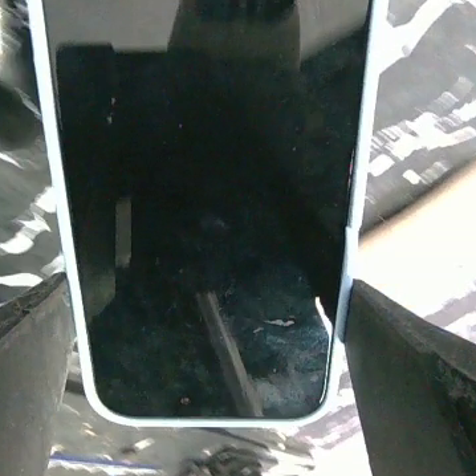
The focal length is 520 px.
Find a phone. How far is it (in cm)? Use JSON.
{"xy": [208, 93], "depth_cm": 11.5}
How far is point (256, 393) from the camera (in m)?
0.15
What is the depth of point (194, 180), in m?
0.12
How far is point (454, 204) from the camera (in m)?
0.31
